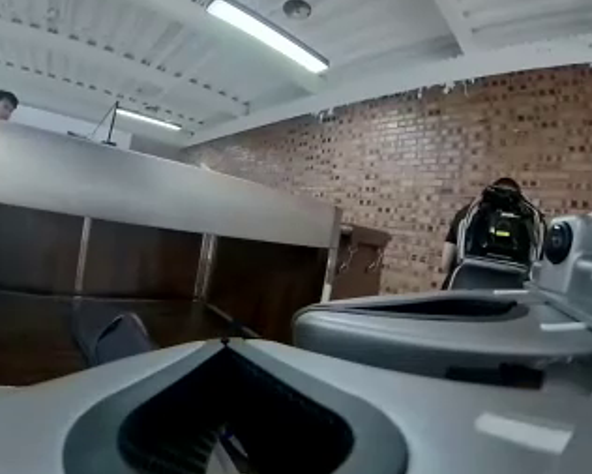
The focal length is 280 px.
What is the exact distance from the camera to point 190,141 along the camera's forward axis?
190.57 inches

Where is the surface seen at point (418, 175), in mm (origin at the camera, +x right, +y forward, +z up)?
(1064, 2406, 505)

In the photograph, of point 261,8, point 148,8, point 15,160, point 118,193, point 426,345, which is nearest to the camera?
point 426,345

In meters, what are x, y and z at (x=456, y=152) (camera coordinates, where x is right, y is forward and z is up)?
(1.327, 2.210, 0.644)

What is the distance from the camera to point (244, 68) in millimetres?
3090

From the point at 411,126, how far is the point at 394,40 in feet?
2.824

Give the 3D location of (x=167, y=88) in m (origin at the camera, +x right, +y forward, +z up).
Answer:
(-1.805, 3.494, 2.196)

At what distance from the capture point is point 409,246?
242.5 centimetres

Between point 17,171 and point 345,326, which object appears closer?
point 345,326

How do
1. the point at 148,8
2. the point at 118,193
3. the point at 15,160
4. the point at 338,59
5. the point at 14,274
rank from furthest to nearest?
the point at 338,59, the point at 148,8, the point at 14,274, the point at 118,193, the point at 15,160

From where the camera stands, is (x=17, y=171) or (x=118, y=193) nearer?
(x=17, y=171)

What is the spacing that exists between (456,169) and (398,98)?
0.897m

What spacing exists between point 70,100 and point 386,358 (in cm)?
521.0

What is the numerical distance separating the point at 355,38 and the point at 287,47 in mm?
879

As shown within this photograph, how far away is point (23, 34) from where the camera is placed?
5.775 feet

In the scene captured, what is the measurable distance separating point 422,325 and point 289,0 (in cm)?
217.1

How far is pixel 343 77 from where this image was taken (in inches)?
117.51

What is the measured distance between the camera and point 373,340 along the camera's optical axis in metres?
0.092

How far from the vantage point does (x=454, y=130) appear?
2220 millimetres

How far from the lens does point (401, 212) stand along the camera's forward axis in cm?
249.2

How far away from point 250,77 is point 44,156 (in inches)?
147.44

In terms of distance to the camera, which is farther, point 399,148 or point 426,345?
point 399,148

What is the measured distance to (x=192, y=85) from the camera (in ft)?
11.438
